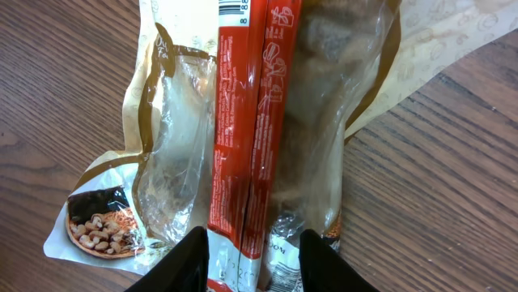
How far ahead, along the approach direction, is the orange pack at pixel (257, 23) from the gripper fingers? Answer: 1.9 centimetres in the pointing direction.
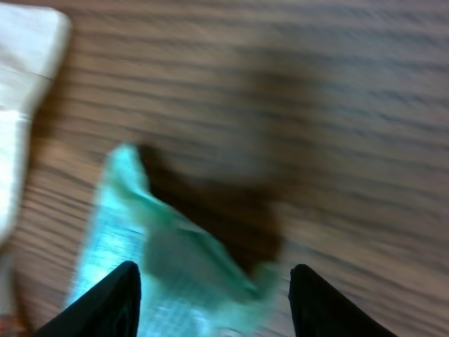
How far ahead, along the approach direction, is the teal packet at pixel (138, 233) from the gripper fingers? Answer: 2.0 centimetres in the pointing direction.
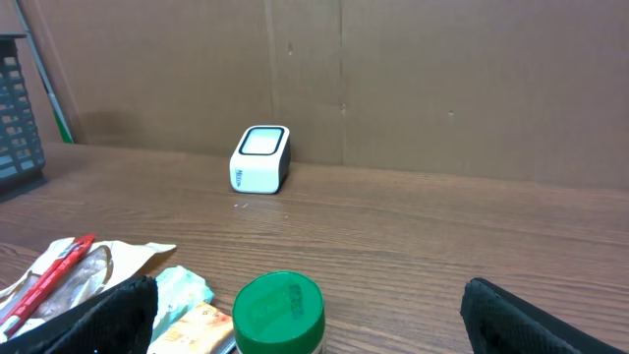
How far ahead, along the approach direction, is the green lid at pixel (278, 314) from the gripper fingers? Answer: 8.9 centimetres in the pointing direction.
